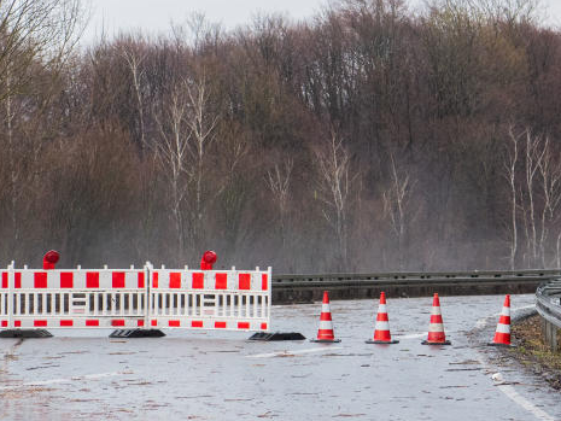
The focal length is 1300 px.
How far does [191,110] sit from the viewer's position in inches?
2864

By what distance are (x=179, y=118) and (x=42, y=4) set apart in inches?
603

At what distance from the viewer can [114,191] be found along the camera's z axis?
5629cm

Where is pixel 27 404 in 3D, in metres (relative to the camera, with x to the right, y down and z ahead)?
(-2.56, 1.96, 13.18)

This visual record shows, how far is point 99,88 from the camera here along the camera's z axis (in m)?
78.0

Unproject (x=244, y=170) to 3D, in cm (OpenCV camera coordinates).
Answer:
(-193, -212, 6946)

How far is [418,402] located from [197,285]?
1037 cm

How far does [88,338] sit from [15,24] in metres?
28.0

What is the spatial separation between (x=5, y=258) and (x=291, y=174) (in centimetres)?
3140

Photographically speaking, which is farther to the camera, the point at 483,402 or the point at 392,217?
the point at 392,217

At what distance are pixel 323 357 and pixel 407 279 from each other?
29.7 m

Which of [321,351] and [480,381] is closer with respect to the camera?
[480,381]

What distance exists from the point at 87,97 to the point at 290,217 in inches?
599

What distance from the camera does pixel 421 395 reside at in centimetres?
1417

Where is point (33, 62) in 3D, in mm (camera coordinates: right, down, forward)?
(-9696, -5819, 51296)

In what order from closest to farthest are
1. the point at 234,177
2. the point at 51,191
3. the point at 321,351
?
1. the point at 321,351
2. the point at 51,191
3. the point at 234,177

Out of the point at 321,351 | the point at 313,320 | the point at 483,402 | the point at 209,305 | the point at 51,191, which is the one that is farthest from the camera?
the point at 51,191

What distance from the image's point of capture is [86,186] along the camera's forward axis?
180 feet

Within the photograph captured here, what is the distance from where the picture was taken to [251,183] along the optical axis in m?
68.8

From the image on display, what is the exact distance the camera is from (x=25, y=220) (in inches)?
2009

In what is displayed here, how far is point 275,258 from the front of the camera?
69.4m

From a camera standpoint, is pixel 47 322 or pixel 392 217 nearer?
pixel 47 322

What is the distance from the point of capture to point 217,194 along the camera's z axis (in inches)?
2583
